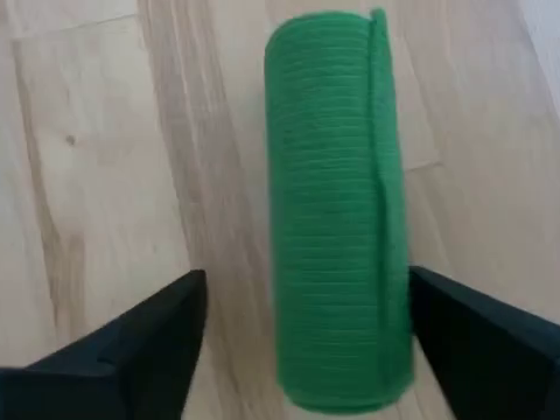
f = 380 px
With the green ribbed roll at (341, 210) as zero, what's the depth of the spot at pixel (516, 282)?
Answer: The spot at pixel (516, 282) is farther by 3.7 cm.
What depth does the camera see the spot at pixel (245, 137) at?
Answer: That's 13.0 cm.
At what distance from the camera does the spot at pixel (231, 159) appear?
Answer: Around 12.9 cm.
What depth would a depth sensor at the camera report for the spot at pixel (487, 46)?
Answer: About 14.2 cm from the camera.
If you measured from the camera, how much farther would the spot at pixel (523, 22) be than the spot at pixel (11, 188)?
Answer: My estimate is 2.0 cm.
